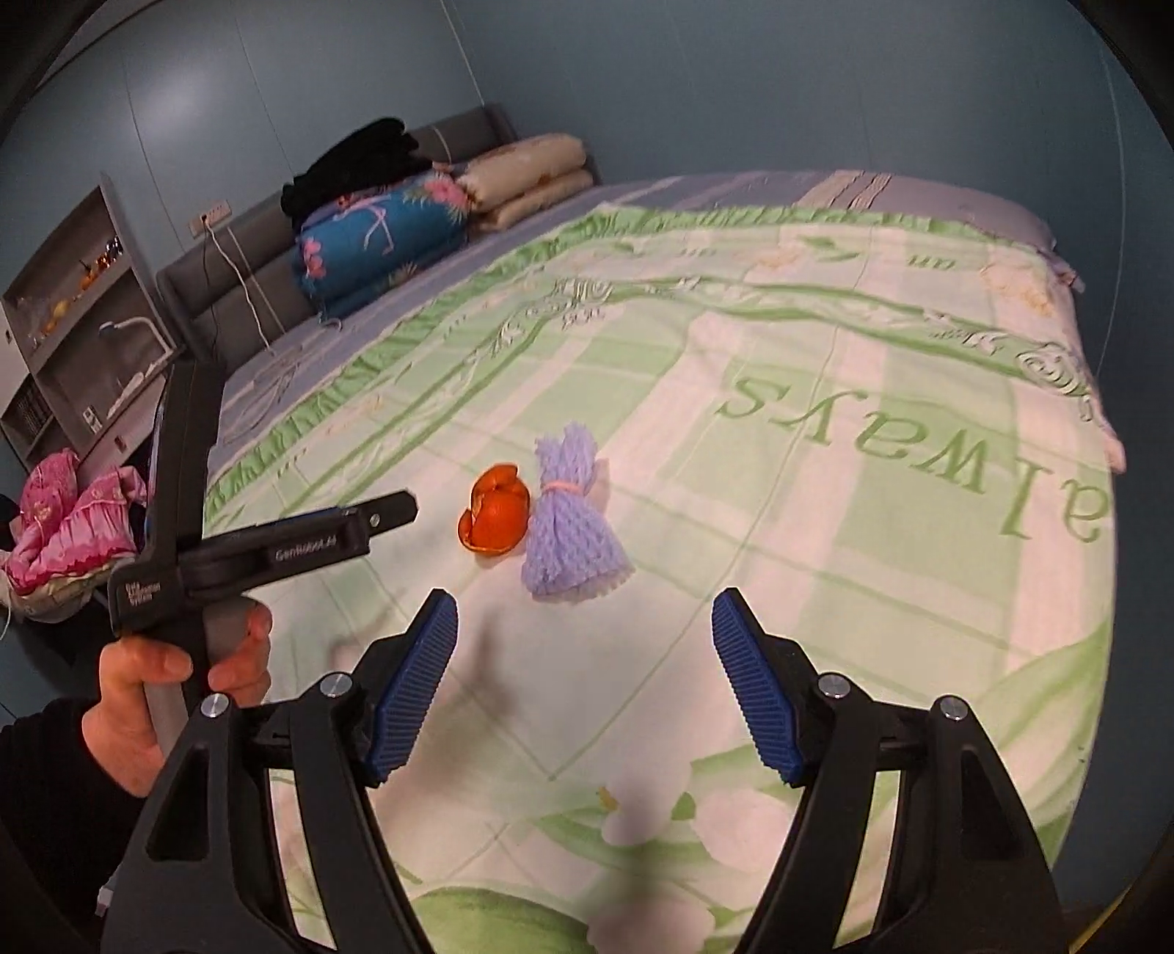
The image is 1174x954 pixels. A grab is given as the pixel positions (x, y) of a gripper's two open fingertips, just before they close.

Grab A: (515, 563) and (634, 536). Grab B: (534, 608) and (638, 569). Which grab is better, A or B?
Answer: A

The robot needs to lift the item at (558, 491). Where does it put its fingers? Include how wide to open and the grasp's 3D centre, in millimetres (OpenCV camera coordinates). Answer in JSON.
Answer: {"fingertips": [[521, 549], [613, 509]], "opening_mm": 68, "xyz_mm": [-13, 35, 302]}

